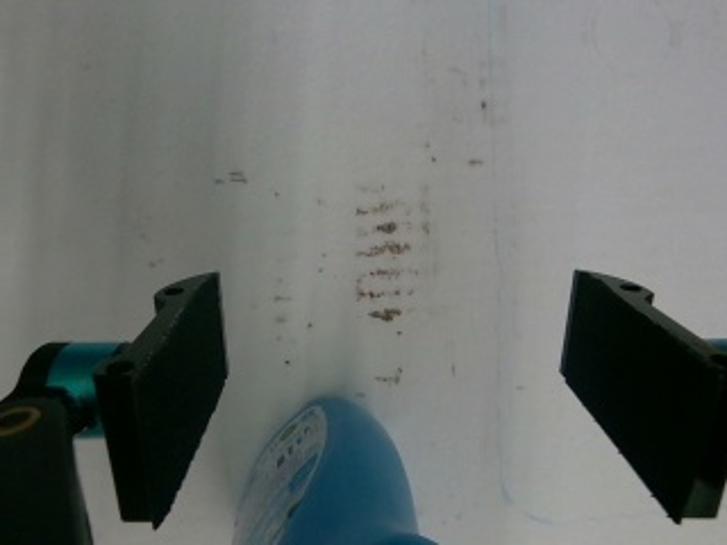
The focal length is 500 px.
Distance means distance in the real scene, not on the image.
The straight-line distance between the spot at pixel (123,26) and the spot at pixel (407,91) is 147mm.
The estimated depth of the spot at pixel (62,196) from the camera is 234mm.
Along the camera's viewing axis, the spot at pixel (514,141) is 273mm out.
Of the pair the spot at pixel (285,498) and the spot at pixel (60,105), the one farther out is the spot at pixel (60,105).
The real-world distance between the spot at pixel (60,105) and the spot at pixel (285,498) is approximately 211mm.
